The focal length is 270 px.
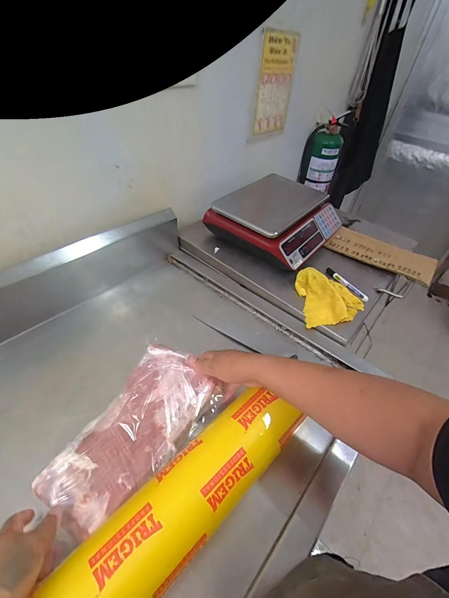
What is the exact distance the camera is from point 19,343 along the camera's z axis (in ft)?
1.97

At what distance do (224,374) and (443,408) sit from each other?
0.27 meters

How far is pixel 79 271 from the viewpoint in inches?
25.47

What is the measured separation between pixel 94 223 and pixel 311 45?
1.03 m

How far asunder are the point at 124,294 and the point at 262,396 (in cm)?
49.7

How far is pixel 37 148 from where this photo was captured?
1.706ft

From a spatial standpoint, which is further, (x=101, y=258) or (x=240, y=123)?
(x=240, y=123)

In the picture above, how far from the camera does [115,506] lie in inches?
14.13

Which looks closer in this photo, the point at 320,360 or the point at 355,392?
the point at 355,392

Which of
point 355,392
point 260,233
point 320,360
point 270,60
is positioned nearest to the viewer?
point 355,392

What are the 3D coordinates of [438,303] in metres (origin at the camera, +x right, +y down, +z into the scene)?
(1.758, 0.034, 2.187)

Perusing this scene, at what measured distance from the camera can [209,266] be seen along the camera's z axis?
2.618 feet

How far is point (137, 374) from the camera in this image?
49.7 centimetres

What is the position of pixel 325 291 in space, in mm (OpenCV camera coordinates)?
(251, -18, 660)

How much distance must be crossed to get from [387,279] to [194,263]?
0.58 meters

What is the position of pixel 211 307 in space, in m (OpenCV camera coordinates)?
(-0.033, 0.023, 0.716)

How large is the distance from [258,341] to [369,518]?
1.03m

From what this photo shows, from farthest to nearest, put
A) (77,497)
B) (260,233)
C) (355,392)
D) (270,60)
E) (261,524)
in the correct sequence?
(270,60)
(260,233)
(261,524)
(77,497)
(355,392)

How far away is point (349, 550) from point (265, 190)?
1436 millimetres

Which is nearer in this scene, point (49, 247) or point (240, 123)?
point (49, 247)

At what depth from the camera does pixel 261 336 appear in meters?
0.64

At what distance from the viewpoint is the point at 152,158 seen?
69.9cm

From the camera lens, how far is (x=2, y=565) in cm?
26.7
